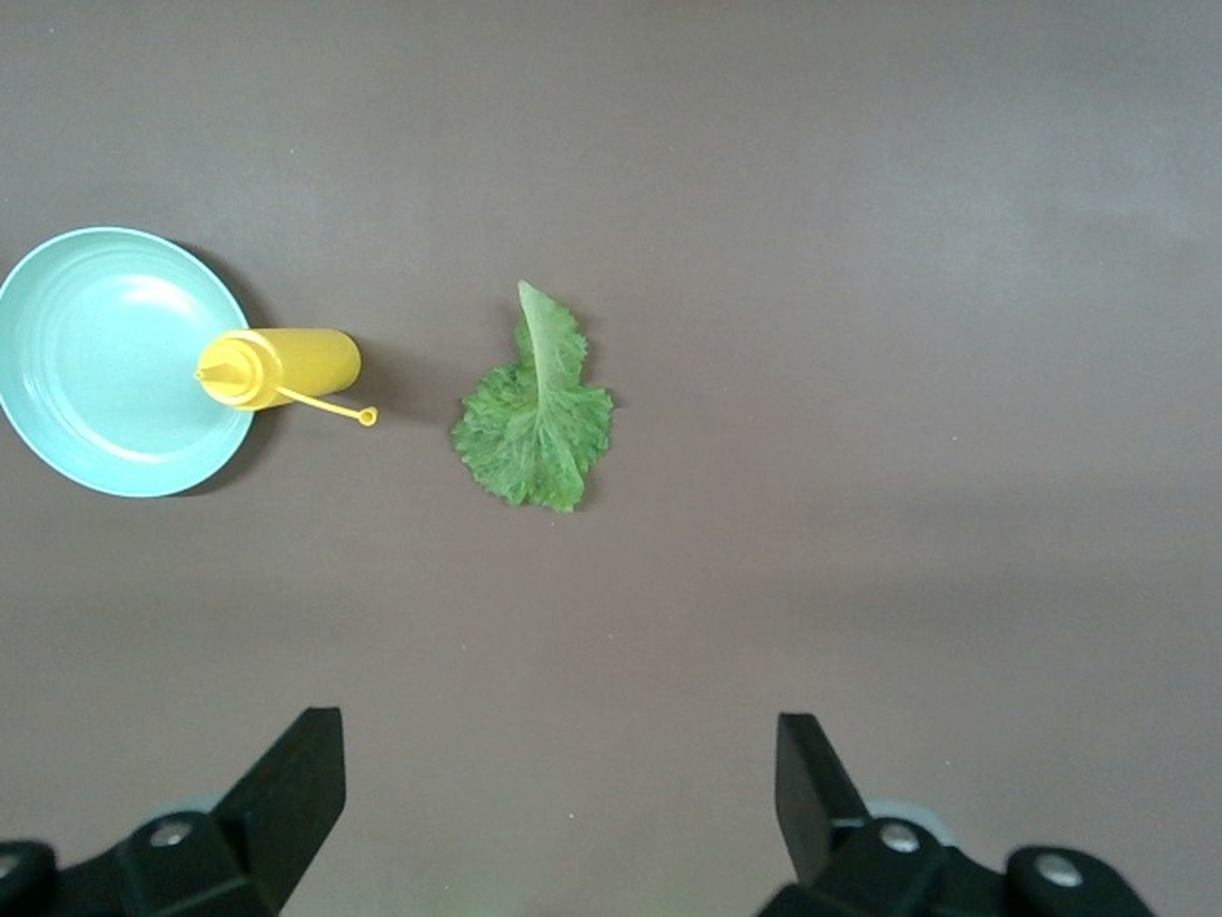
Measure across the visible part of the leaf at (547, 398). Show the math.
Physical size ≈ 14.0 cm
Opposite edges: (502, 495), (580, 331)
Size in the image = sqrt((580 - 502)^2 + (495 - 331)^2) = 182 px
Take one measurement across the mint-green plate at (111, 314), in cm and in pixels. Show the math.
Physical size ≈ 19.8 cm
Opposite edges: (126, 230), (126, 495)
Size in the image = 495 - 230 = 265 px
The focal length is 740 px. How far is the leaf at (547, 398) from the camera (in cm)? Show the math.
Distance from the camera = focal length * physical size / size in the image = 740 * 14.0 / 182 = 56.9 cm
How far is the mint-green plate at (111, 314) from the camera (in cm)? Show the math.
Distance from the camera = focal length * physical size / size in the image = 740 * 19.8 / 265 = 55.3 cm
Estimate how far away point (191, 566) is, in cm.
59.8
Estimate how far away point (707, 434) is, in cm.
57.5
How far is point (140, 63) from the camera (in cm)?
52.7
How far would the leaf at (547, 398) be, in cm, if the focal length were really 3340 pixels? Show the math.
Distance from the camera = focal length * physical size / size in the image = 3340 * 14.0 / 182 = 256.9 cm
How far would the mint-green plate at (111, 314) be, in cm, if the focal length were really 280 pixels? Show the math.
Distance from the camera = focal length * physical size / size in the image = 280 * 19.8 / 265 = 20.9 cm
